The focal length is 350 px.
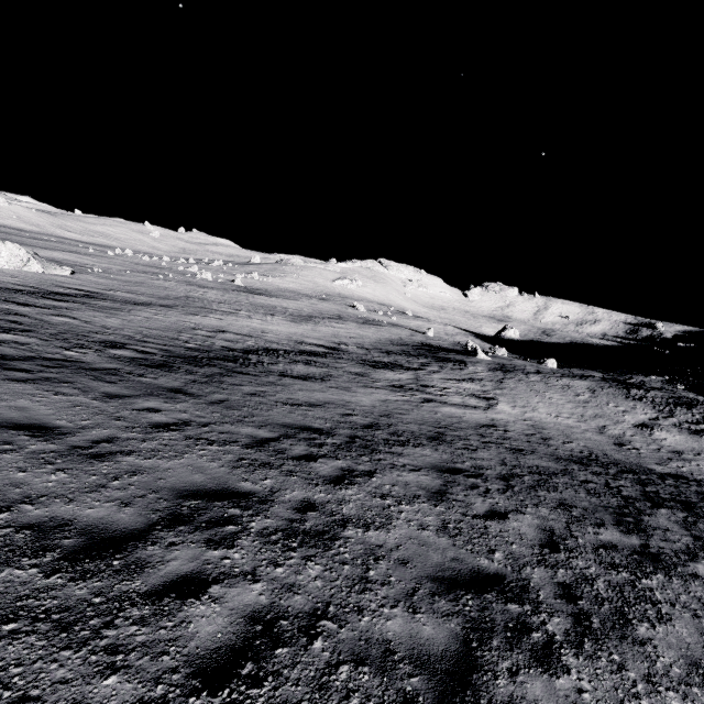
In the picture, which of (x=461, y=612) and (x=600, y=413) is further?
(x=600, y=413)

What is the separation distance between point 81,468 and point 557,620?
7271 millimetres

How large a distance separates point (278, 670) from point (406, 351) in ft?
96.7

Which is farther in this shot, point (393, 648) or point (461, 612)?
point (461, 612)

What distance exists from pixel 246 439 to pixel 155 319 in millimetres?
18134

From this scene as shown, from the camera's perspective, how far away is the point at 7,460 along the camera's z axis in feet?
17.7

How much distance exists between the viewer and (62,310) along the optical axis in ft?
62.1

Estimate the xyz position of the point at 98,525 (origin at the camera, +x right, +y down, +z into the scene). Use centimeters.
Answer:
(-324, 221, 449)

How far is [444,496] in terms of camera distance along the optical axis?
7.46 metres

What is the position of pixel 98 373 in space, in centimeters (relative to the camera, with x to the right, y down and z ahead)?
(-768, 65, 1066)

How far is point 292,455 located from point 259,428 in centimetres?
163

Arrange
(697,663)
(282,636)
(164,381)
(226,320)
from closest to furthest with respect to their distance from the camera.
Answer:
(282,636) < (697,663) < (164,381) < (226,320)

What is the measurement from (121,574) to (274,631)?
70.7 inches

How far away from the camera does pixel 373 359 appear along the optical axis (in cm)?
2584

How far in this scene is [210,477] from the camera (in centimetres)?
621

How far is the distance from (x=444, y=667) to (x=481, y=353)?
32.1 meters

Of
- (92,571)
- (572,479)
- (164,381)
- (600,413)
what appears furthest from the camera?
(600,413)

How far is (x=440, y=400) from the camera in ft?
58.7

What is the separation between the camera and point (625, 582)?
5758 millimetres

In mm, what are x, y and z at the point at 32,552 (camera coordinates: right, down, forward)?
(-3512, 2207, 3869)

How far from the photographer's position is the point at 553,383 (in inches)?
997

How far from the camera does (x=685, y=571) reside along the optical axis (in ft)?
21.3

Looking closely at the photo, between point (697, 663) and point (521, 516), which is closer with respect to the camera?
point (697, 663)
